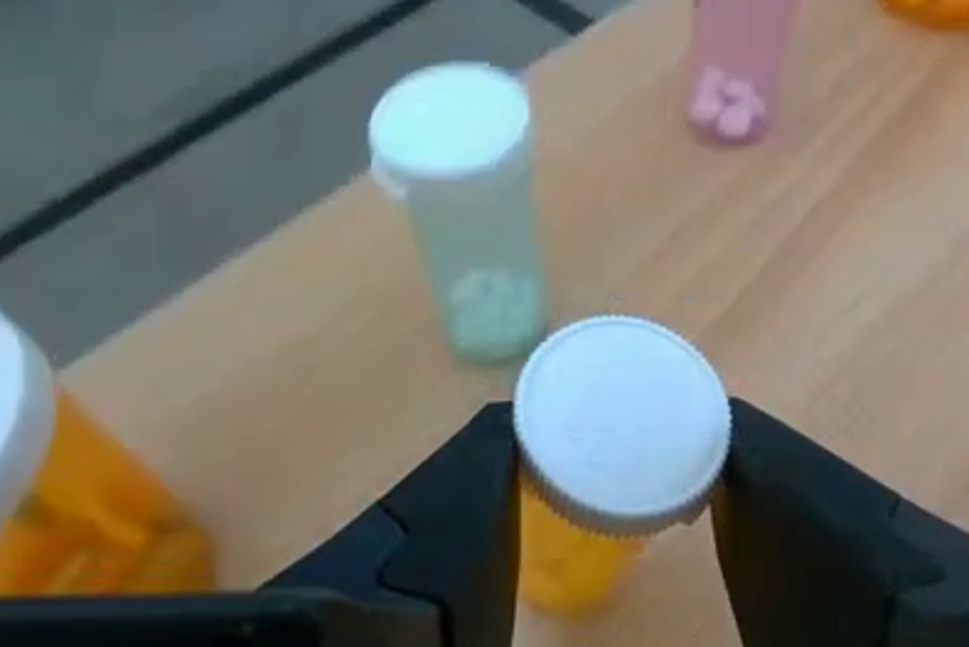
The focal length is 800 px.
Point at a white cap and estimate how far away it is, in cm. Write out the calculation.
Pixel: (618, 399)
Opposite edges: (515, 426), (729, 426)
Apparent size = 729 - 515 = 214 px
True size ≈ 2.5 cm
Depth = focal length × true size / apparent size = 800 × 2.5 / 214 = 9.3 cm
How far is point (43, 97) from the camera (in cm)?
174.1
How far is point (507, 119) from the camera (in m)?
0.129
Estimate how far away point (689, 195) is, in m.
0.199
